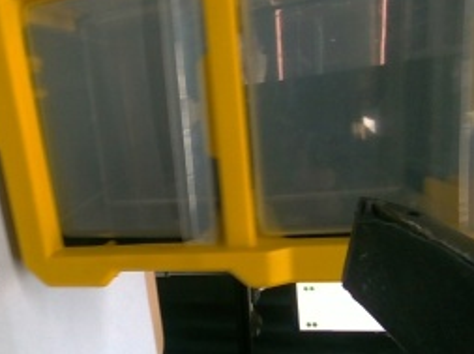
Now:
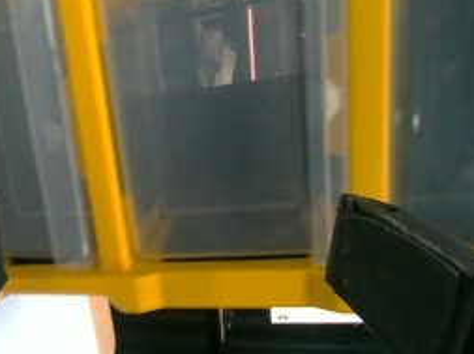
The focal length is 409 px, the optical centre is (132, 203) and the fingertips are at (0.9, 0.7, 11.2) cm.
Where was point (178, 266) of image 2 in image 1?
[306, 242]
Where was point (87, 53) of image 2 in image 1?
[227, 34]
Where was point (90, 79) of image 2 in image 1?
[229, 59]
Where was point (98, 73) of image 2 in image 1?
[235, 54]
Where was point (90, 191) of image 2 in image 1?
[221, 169]
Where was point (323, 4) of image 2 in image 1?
out of view
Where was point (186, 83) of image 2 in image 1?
[304, 66]
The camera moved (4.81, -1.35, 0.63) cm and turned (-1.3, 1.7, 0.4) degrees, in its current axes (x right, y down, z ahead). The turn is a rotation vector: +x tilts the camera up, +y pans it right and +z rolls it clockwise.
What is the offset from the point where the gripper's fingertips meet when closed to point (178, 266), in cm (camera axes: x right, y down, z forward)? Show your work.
Match in image 1: (306, 242)
Lens distortion: small
Without the rotation = (306, 242) rotated by (1.3, -1.7, -0.4) degrees = (292, 231)
Parallax in x = 292 - 178 = 114 px
Pixels from centre = 292 - 132 = 160 px
Depth = (focal length * move right - pixels from centre * move ahead) / parallax = (409 * 4.81 - 160 * 0.63) / 114 = (1967.29 - 100.8) / 114 = 1866.49 / 114 = 16.4 cm
Right of the camera = (x - centre x) * depth / focal length = (178 - 132) * 16.4 / 409 = 1.8 cm
Down from the camera = (y - centre y) * depth / focal length = (266 - 203) * 16.4 / 409 = 2.5 cm
From the fingertips = (right, down, depth) - fingertips = (1.8, 2.5, 16.4) - (0.9, 0.7, 11.2) = (0.9, 1.8, 5.2) cm
Would the fingertips close on that exact spot? no
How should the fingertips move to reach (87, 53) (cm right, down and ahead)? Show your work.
Match in image 1: (227, 34)
Lens distortion: small
Without the rotation = (227, 34) rotated by (1.3, -1.7, -0.4) degrees = (214, 24)
Parallax in x = 214 - 87 = 127 px
Pixels from centre = 214 - 132 = 82 px
Depth = (focal length * move right - pixels from centre * move ahead) / parallax = (409 * 4.81 - 82 * 0.63) / 127 = (1967.29 - 51.66) / 127 = 1915.63 / 127 = 15.1 cm
Right of the camera = (x - centre x) * depth / focal length = (87 - 132) * 15.1 / 409 = -1.7 cm
Down from the camera = (y - centre y) * depth / focal length = (53 - 203) * 15.1 / 409 = -5.5 cm
From the fingertips = (right, down, depth) - fingertips = (-1.7, -5.5, 15.1) - (0.9, 0.7, 11.2) = (-2.6, -6.2, 3.9) cm
Would the fingertips close on that exact spot? no
